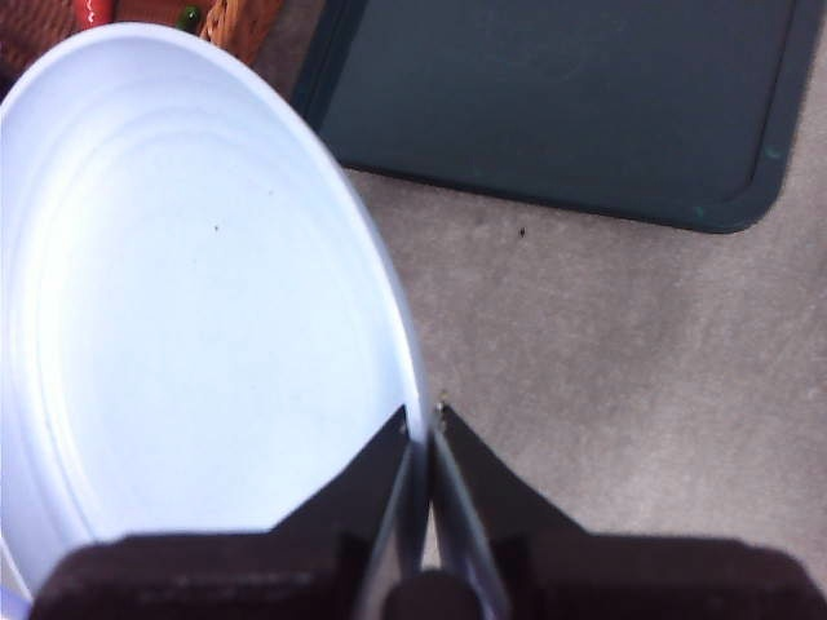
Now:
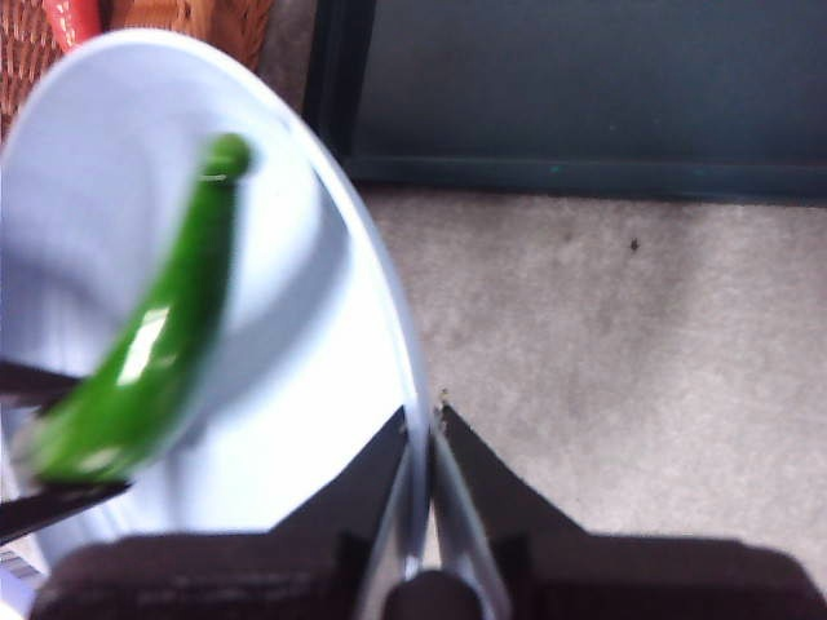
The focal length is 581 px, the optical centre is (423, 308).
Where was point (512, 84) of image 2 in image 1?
[456, 112]
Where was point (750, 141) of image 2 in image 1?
[601, 173]
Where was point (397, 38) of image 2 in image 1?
[375, 65]
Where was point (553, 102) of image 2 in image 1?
[483, 129]
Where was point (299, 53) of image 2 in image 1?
[292, 60]
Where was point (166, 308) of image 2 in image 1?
hidden
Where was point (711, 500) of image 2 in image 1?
[551, 400]
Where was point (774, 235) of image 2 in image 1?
[608, 233]
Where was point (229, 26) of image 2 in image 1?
[246, 24]
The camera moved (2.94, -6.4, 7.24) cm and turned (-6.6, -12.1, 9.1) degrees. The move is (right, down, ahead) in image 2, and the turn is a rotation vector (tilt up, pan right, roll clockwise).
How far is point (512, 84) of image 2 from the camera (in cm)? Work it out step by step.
Match in image 1: (456, 112)
Lens distortion: small
Corrected for the turn = (456, 112) rotated by (6.6, 12.1, -9.1) degrees = (547, 14)
Disparity in y = 14 − 84 = -70 px
Pixels from centre = 14 − 308 = -294 px
Depth = (focal length × move down − pixels from centre × move ahead) / disparity = (581 × (-6.4) − (-294) × 7.24) / (-70) = (-3718.4 − (-2128.56)) / (-70) = -1589.84 / (-70) = 22.7 cm
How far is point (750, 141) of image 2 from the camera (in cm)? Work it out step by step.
Match in image 1: (601, 173)
Lens distortion: small
Corrected for the turn = (601, 173) rotated by (6.6, 12.1, -9.1) degrees = (723, 43)
Disparity in y = 43 − 141 = -98 px
Pixels from centre = 43 − 308 = -265 px
Depth = (focal length × move down − pixels from centre × move ahead) / disparity = (581 × (-6.4) − (-265) × 7.24) / (-98) = (-3718.4 − (-1918.6)) / (-98) = -1799.8 / (-98) = 18.4 cm
